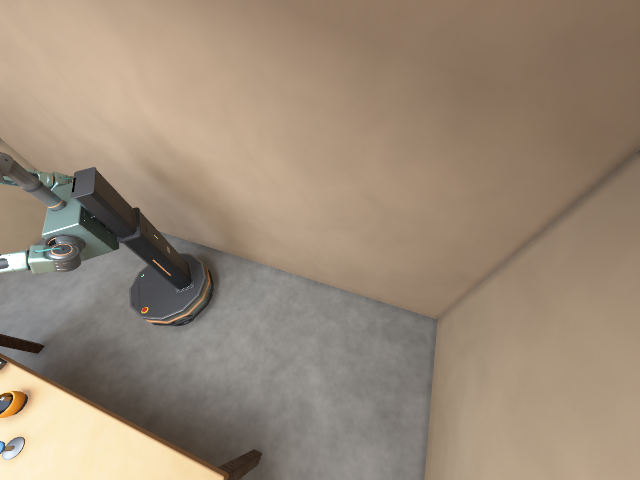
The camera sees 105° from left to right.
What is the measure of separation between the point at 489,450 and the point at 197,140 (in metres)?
1.889

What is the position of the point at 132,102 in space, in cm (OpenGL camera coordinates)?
(-92.9, 68.1, -122.5)

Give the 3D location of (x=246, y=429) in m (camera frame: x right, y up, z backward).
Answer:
(-0.470, -1.212, -1.582)

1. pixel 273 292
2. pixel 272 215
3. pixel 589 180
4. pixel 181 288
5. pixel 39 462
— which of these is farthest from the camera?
pixel 273 292

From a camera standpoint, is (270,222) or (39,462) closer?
(39,462)

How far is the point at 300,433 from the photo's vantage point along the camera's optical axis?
1.566 meters

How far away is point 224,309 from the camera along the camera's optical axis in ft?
6.686

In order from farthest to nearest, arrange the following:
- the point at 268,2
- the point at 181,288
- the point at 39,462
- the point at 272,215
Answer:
1. the point at 181,288
2. the point at 272,215
3. the point at 39,462
4. the point at 268,2

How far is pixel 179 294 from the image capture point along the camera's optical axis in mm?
1848

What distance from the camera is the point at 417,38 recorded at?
0.674 metres

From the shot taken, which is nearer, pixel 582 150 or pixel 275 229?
pixel 582 150

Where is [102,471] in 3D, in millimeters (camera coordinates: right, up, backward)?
(-789, -840, -897)

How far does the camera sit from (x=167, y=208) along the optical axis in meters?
2.036

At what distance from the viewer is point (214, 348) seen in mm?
1866

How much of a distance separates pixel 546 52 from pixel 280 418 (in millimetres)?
2078

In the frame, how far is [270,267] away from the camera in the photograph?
2.257 metres

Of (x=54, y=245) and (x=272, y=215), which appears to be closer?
(x=54, y=245)

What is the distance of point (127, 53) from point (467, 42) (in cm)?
125.8

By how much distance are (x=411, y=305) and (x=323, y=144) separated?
4.745ft

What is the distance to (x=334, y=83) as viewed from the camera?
2.744 feet

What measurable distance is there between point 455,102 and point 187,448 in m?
2.252

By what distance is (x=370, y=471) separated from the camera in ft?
4.785

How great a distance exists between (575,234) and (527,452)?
730 mm
